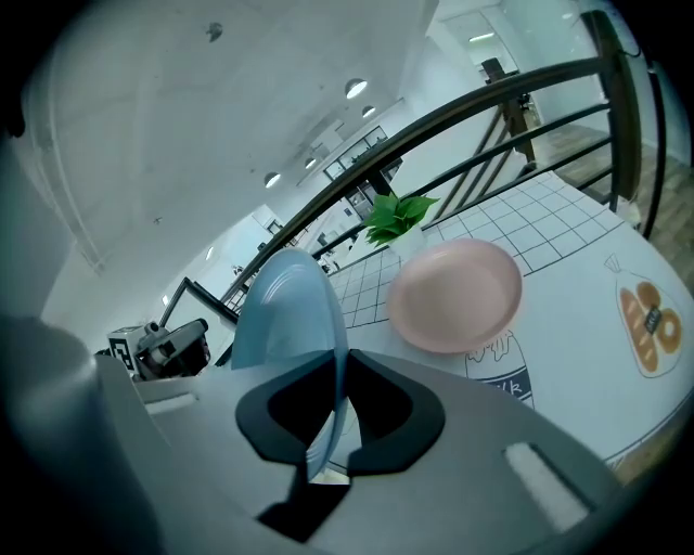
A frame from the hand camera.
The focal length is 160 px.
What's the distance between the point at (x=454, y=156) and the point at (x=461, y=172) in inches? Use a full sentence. Between the point at (x=454, y=156) and the point at (x=461, y=172), the distance is 61.6 in.
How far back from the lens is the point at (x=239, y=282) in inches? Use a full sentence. The camera sees the point at (x=239, y=282) at a depth of 49.2 in.
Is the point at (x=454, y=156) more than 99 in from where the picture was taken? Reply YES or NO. NO
